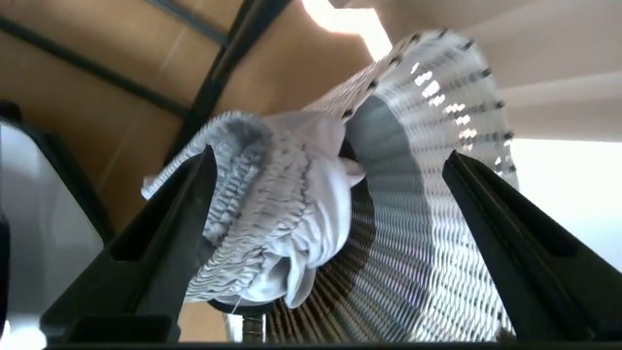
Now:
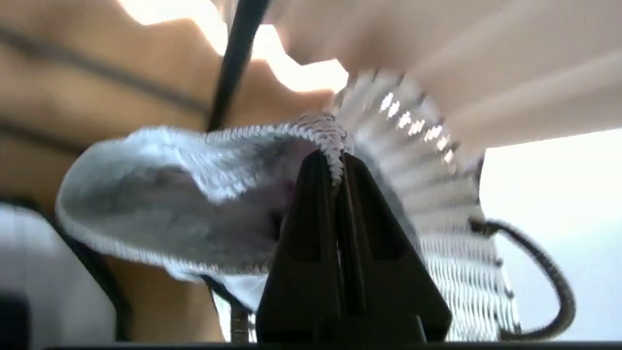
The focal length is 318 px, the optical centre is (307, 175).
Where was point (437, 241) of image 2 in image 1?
[454, 229]
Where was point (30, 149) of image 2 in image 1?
[17, 50]
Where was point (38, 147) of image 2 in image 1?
[27, 49]
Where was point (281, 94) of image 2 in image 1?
[308, 36]
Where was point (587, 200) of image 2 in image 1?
[600, 206]
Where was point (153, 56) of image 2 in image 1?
out of view
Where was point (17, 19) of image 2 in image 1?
out of view
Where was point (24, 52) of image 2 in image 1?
out of view
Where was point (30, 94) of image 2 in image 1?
out of view
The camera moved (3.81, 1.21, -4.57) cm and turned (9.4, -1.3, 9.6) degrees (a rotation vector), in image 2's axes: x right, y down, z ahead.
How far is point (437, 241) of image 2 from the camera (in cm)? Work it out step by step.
Match in image 1: (454, 229)
Lens distortion: small
With the camera's turn undone = (454, 229) rotated by (-9.4, 1.3, -9.6) degrees = (480, 258)
Parallax in x = 480 - 437 = 43 px
Pixels from centre = 480 - 307 = 173 px
Depth = (focal length · move right - pixels from centre · move ahead) / parallax = (318 · 3.81 - 173 · (-4.57)) / 43 = (1211.58 - (-790.61)) / 43 = 2002.19 / 43 = 46.6 cm
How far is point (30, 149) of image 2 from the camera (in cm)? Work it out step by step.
Match in image 1: (17, 50)
Lens distortion: small
With the camera's turn undone = (17, 50) rotated by (-9.4, 1.3, -9.6) degrees = (29, 154)
Parallax in y = 154 - 149 = 5 px, too small to triangulate
Depth ≈ 56.3 cm
